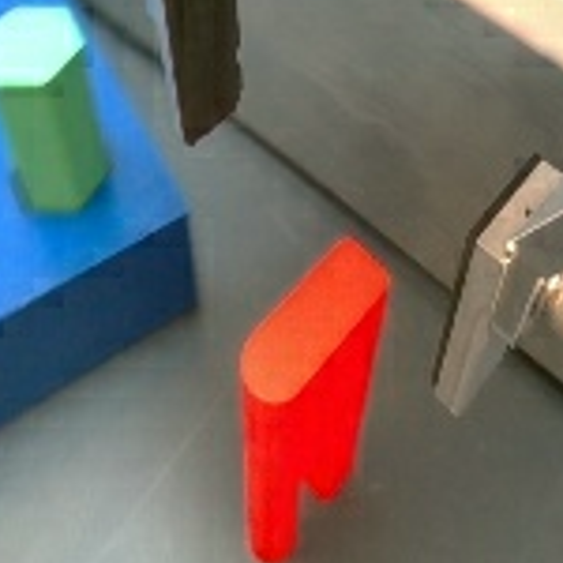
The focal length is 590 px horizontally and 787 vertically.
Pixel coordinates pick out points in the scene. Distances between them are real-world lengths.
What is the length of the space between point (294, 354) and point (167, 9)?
7.4cm

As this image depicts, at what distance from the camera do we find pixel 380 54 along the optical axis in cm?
31.3

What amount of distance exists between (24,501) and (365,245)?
0.19 meters

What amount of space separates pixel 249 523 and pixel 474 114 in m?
0.18

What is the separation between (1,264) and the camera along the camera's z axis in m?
0.24

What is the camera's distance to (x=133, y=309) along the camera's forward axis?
0.27m

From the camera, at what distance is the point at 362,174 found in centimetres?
31.9

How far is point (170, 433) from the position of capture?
0.868ft

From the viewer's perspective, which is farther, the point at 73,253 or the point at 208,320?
the point at 208,320

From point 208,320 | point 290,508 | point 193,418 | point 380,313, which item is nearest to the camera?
point 380,313

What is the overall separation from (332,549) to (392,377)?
0.07m

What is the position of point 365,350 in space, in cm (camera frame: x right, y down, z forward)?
(2.8, 1.7, 19.1)

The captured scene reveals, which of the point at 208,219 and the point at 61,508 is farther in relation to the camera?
the point at 208,219

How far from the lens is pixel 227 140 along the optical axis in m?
0.36

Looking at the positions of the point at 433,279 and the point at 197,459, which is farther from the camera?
the point at 433,279

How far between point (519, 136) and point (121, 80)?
0.24 meters

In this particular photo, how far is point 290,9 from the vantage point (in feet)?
1.11

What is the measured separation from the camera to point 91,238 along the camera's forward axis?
25.3cm

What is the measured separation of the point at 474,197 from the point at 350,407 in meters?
0.13

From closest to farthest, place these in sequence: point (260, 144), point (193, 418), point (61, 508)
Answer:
point (61, 508), point (193, 418), point (260, 144)

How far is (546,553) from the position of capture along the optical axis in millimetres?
241

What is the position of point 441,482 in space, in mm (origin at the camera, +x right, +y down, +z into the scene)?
(71, 67, 256)

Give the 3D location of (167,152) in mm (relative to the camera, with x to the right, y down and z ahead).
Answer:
(-67, -57, 353)
